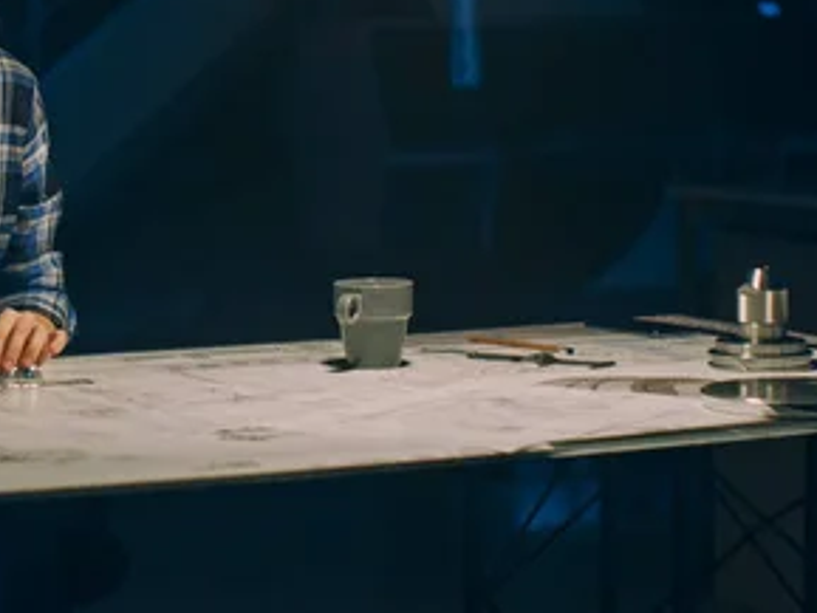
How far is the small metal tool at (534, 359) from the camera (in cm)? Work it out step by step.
Edge pixels: (429, 351), (616, 363)
Physical size parallel to the image plane: about 23.5 cm
Apparent size = sqrt((616 - 429)^2 + (363 - 351)^2) = 187 px
Focal length: about 2280 px
Depth = focal length * physical size / apparent size = 2280 * 23.5 / 187 = 286.5 cm
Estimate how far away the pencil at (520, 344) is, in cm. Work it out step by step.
Edge pixels: (467, 338), (574, 351)
Physical size parallel to the image plane: about 13.8 cm
Apparent size = sqrt((574 - 467)^2 + (351 - 338)^2) = 108 px
Depth = focal length * physical size / apparent size = 2280 * 13.8 / 108 = 291.3 cm
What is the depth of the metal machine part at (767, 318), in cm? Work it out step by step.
Edge pixels: (762, 265), (762, 371)
Physical size parallel to the image plane: about 13.2 cm
Apparent size = 371 - 265 = 106 px
Depth = focal length * physical size / apparent size = 2280 * 13.2 / 106 = 283.9 cm
